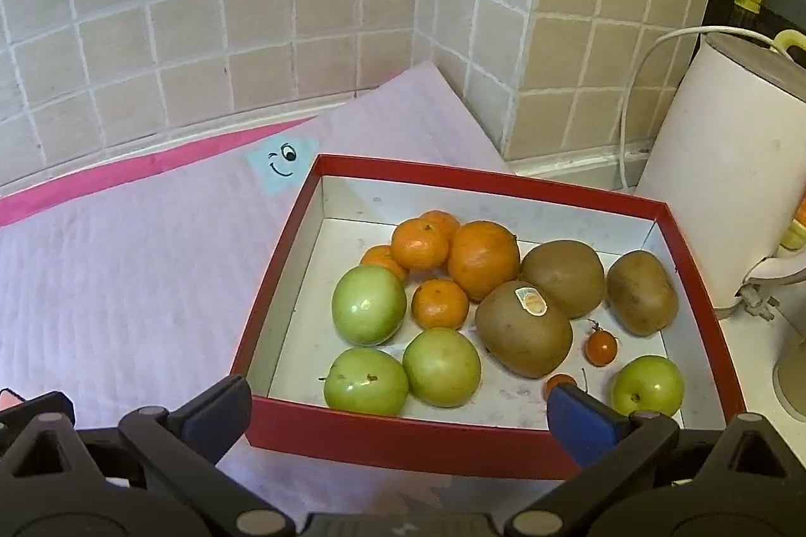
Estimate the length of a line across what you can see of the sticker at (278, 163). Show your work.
True size ≈ 6.7 cm
Endpoints: (255, 172), (317, 150)
Size in the image = √((317 − 255)² + (172 − 150)²) = 66 px
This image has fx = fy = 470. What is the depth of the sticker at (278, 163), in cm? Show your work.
Depth = focal length × true size ÷ size in the image = 470 × 6.7 ÷ 66 = 47.7 cm
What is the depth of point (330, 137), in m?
0.473
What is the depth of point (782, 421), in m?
0.317
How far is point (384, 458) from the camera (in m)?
0.251
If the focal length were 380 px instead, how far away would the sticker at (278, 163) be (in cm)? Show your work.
Depth = focal length × true size ÷ size in the image = 380 × 6.7 ÷ 66 = 38.6 cm
